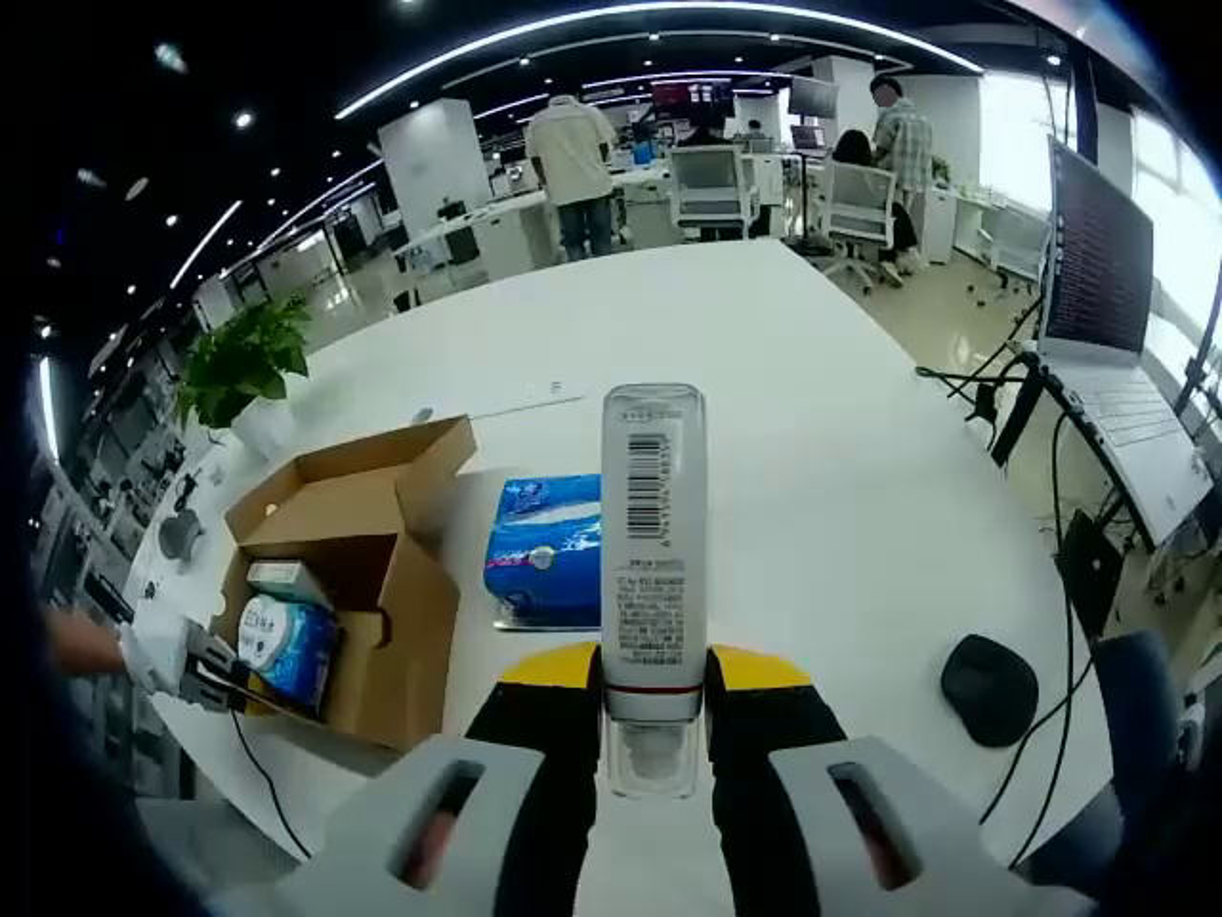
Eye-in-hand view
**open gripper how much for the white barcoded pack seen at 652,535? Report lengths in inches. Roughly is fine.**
1 inch

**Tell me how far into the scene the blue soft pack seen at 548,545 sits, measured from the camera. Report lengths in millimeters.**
259 millimeters

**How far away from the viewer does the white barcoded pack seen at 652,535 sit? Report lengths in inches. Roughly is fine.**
4 inches

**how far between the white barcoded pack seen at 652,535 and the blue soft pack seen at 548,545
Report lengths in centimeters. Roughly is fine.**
17 centimeters

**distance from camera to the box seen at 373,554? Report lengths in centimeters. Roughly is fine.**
26 centimeters

